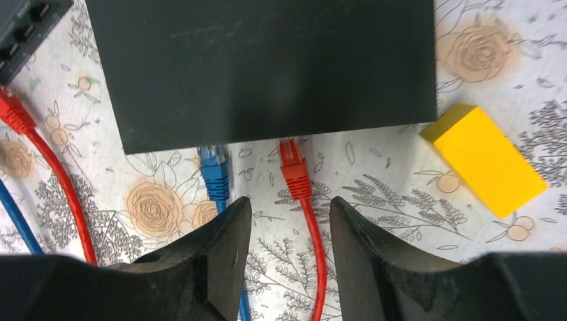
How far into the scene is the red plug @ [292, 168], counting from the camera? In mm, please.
It's 165mm away.
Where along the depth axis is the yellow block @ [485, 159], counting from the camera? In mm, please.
Around 132mm.
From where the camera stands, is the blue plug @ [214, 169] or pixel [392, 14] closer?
Pixel [392, 14] is in front.
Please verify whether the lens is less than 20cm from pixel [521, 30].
Yep.
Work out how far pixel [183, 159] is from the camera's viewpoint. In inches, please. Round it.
Maybe 7in.
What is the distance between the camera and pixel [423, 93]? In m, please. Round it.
About 0.13m from the camera.
